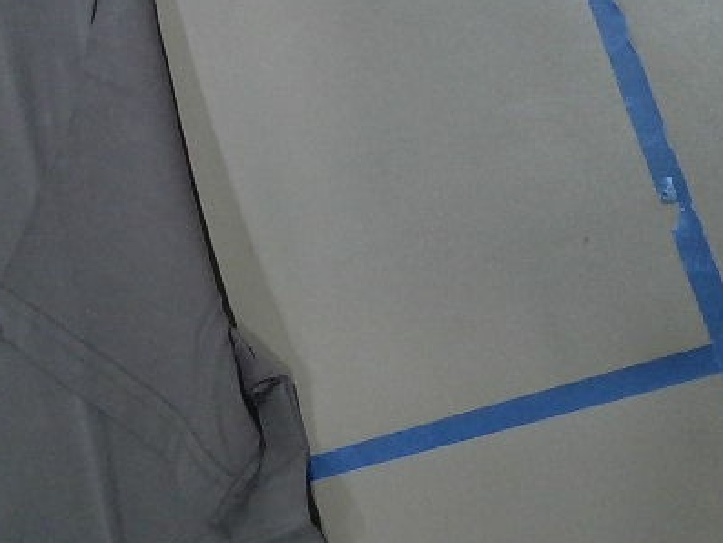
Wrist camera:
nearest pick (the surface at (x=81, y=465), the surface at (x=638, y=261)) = surface at (x=638, y=261)
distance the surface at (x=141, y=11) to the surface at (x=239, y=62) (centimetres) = 6.2
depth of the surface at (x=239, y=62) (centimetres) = 37.4
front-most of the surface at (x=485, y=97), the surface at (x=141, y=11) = surface at (x=485, y=97)
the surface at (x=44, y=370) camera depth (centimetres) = 40.5
